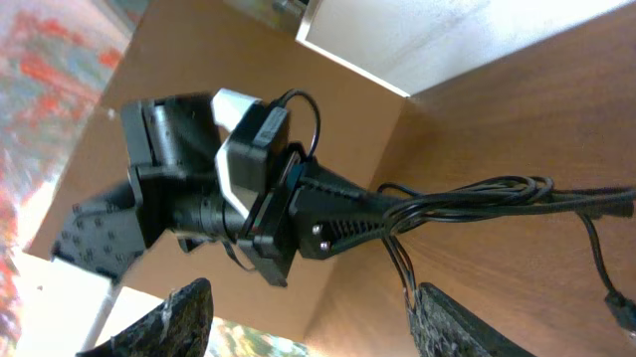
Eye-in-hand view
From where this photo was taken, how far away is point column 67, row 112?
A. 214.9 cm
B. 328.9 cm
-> A
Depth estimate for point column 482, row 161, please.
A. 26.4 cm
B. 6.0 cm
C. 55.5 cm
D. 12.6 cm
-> C
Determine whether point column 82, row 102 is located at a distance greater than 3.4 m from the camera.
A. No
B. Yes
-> A
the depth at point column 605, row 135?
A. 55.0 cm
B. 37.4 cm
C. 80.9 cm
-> B
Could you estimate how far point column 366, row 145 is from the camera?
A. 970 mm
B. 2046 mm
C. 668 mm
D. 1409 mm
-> A
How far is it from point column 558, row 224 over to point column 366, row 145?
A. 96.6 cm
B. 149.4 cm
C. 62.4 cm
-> C
